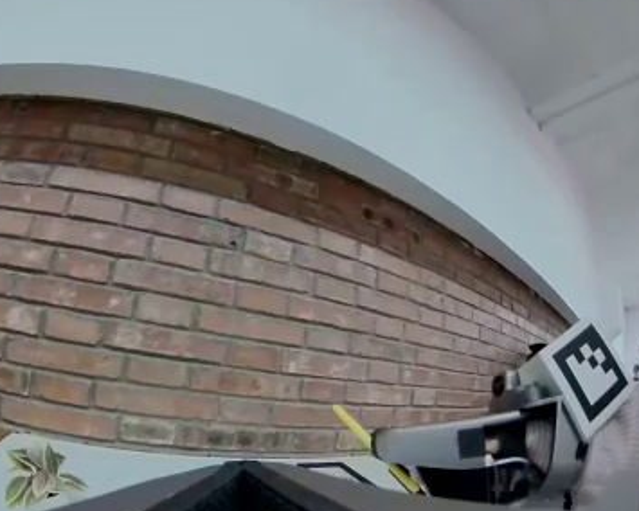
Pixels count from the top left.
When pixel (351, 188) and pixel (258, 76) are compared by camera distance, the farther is pixel (351, 188).
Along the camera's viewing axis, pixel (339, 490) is 7.0 cm out.
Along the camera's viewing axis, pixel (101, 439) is 29.8 cm out.
